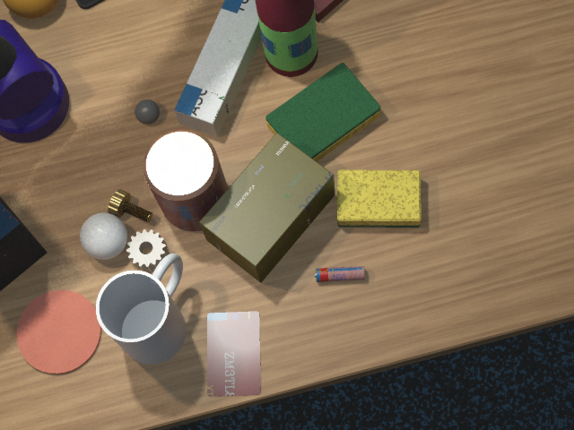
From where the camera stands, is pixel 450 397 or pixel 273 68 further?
pixel 450 397

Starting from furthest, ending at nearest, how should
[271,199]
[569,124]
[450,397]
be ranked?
[450,397] > [569,124] > [271,199]

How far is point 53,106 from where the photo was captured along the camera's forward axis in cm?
121.3

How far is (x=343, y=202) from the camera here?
1.171 meters

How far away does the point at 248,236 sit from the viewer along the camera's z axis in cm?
112.4

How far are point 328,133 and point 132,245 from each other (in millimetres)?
237

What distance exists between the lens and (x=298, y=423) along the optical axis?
1.841m

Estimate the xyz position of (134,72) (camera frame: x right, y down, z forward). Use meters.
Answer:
(-0.169, -0.159, 1.259)

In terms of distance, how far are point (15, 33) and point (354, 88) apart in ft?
1.171

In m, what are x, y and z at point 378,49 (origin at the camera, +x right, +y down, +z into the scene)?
(0.100, -0.182, 1.249)

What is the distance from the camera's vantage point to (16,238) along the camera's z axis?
112.2cm

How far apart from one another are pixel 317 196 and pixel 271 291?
113 millimetres

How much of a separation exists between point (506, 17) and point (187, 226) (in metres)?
0.421

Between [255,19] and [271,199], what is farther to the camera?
[255,19]

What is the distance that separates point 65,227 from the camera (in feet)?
3.960

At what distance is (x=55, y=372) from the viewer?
115.5cm

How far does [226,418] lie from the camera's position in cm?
185.0
